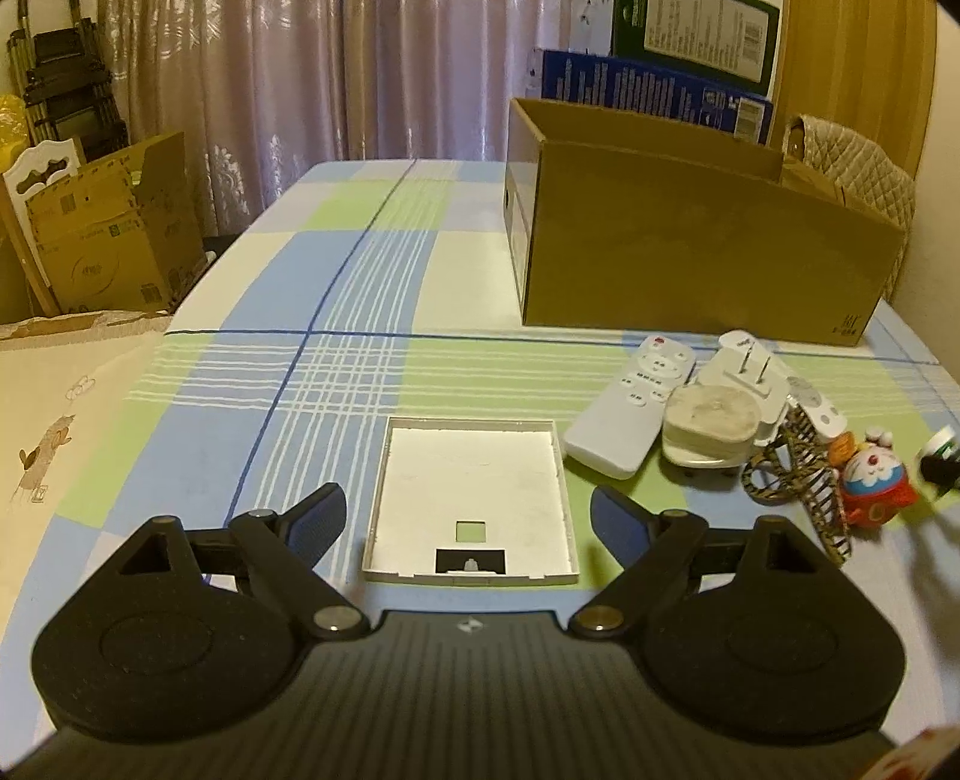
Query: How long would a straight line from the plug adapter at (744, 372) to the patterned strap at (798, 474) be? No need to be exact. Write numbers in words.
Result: Seventy-two millimetres
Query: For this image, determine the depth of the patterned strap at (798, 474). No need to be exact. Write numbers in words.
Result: One hundred eighty-four millimetres
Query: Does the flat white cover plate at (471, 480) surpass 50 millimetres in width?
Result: Yes
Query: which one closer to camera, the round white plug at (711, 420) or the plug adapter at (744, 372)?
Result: The round white plug
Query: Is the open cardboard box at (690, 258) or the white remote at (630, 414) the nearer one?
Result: The white remote
